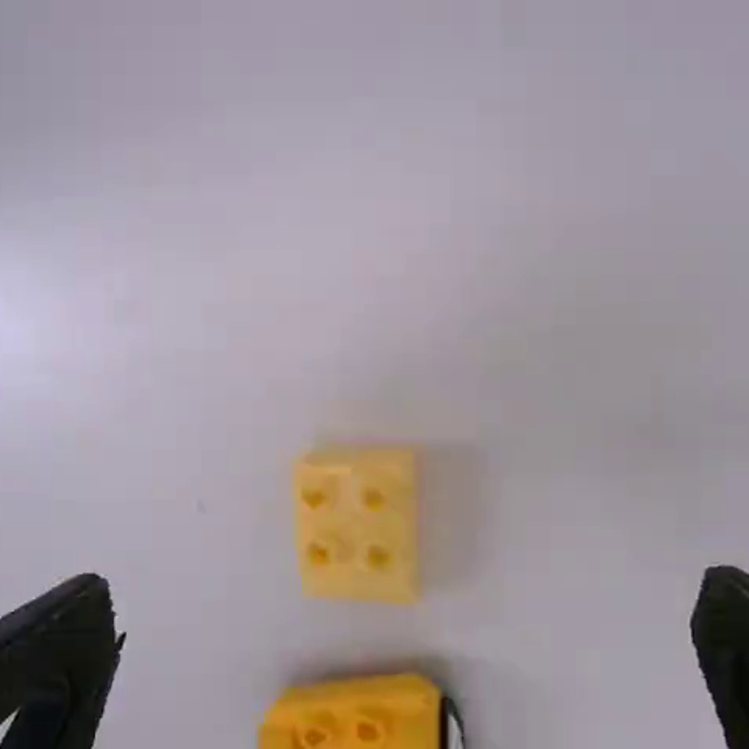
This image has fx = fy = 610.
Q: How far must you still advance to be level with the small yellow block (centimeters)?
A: 6.4
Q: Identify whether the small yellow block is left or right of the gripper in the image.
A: left
